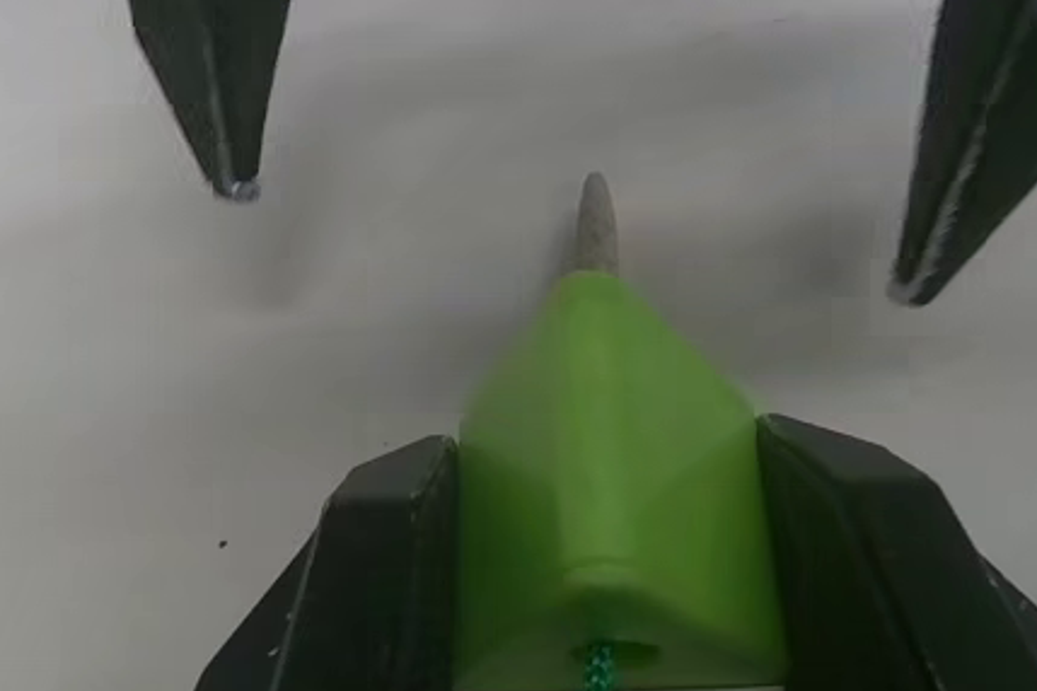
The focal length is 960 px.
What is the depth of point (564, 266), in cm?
11.8
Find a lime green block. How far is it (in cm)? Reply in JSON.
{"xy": [607, 523], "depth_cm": 7.4}
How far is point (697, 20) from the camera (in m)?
0.140
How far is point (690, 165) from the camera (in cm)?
12.3
